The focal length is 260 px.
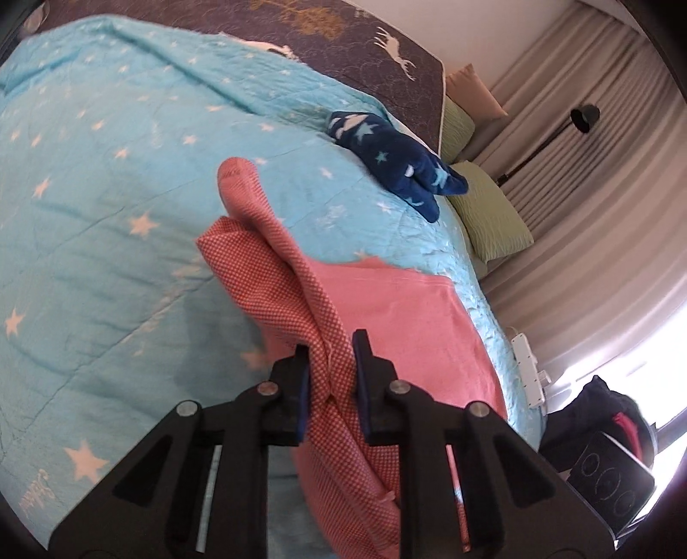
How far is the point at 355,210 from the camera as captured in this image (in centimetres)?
35.6

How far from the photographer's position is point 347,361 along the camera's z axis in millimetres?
100

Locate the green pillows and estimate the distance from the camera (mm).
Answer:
(493, 215), 992 mm

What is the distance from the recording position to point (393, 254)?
1.142 ft

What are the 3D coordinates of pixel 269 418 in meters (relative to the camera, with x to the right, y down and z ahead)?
(-0.019, 0.044, 0.070)

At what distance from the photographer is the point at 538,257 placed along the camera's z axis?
3.267 ft

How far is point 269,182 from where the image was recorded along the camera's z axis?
29.0 cm

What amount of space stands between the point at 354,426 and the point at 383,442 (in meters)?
0.03

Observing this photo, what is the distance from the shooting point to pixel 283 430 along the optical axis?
0.07 metres

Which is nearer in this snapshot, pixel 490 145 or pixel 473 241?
pixel 473 241

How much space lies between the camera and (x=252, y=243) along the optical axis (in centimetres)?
11.5

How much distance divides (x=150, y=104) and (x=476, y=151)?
5.237 ft

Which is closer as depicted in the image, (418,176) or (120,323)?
(120,323)

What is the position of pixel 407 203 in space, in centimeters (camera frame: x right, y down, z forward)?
(14.7, -13.4, 49.3)

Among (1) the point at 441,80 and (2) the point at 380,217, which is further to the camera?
(1) the point at 441,80

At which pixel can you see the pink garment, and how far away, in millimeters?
(399,318), 260 millimeters

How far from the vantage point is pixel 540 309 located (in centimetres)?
96.5

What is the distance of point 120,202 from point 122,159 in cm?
6.7

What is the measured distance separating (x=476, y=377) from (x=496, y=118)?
5.170 feet
